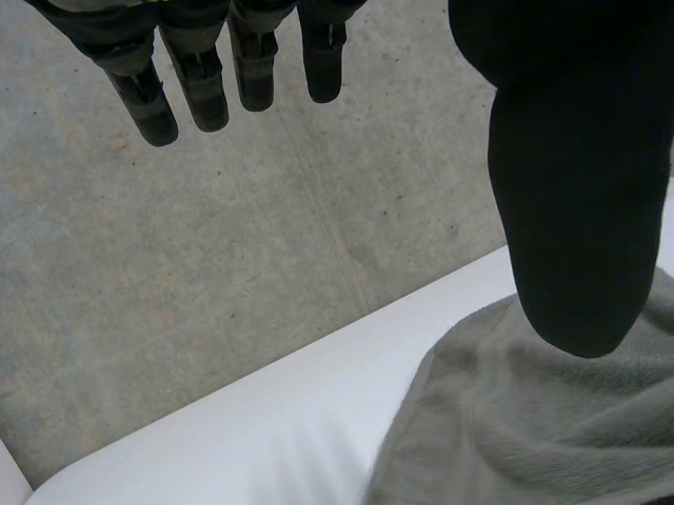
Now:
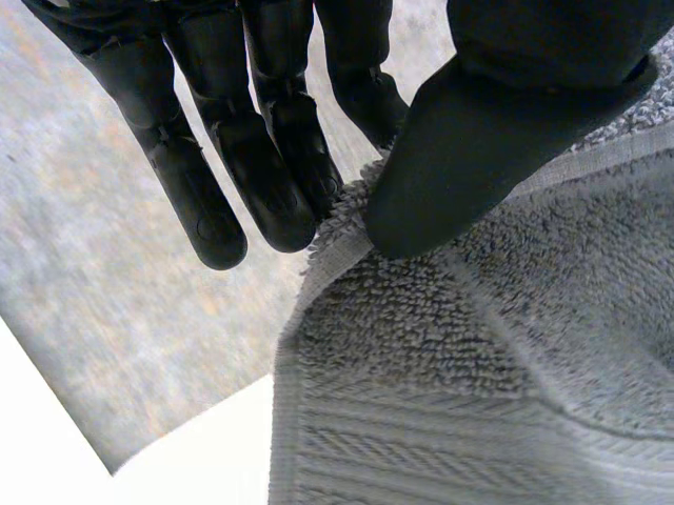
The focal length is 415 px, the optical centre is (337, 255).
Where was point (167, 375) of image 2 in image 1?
[106, 386]
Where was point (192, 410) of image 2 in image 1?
[130, 423]
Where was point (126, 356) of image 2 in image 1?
[63, 365]
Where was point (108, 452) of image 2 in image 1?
[33, 465]
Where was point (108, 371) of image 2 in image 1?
[42, 380]
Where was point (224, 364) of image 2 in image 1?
[167, 379]
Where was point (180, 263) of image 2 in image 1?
[131, 274]
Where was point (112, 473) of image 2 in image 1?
[34, 487]
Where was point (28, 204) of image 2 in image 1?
out of view
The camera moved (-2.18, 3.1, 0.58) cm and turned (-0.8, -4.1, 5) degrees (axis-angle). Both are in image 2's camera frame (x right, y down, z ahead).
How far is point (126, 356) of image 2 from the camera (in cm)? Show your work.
In image 1: (63, 365)
Lens distortion: small
With the camera's turn undone = (63, 365) rotated by (0.8, 4.1, -5) degrees = (114, 375)
Shift in y = 375 - 356 = 19 px
Pixels from centre = 375 - 255 = 120 px
Depth = (focal length · move down - pixels from centre · move ahead) / shift = (415 · 3.1 - 120 · 0.58) / 19 = (1286.5 - 69.6) / 19 = 1216.9 / 19 = 64.0 cm
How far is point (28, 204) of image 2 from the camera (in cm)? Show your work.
In image 1: out of view, so can't triangulate
Depth ≈ 58.9 cm
